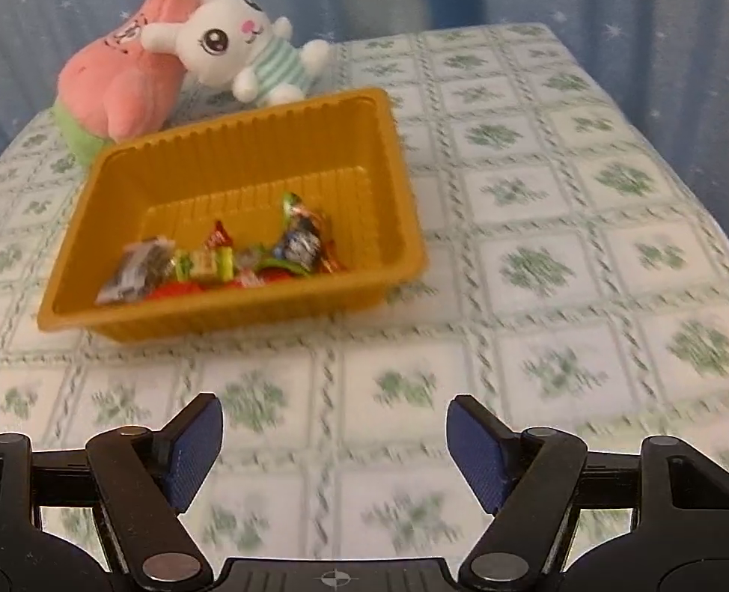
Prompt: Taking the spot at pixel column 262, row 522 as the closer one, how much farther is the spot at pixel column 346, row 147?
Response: About 18.1 cm

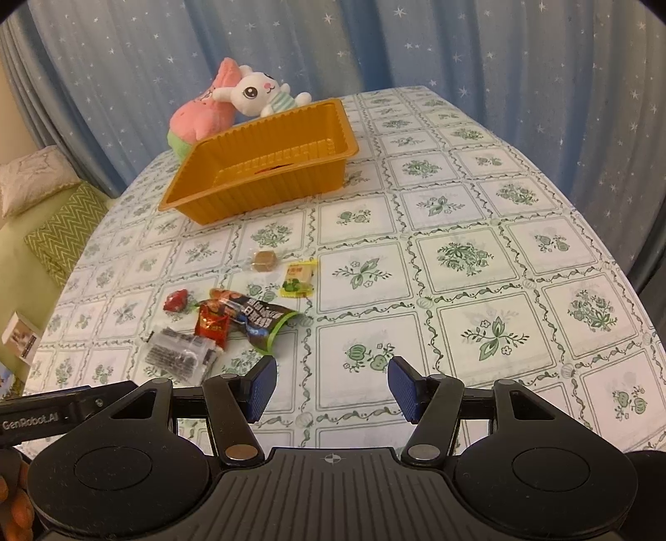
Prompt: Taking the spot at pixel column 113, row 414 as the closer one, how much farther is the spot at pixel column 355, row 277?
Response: About 22.8 cm

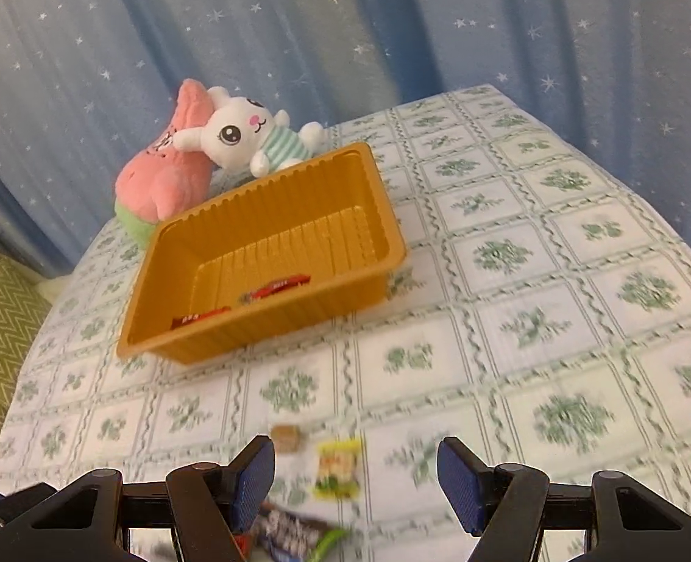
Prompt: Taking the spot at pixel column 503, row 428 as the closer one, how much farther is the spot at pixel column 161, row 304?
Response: About 18.2 cm

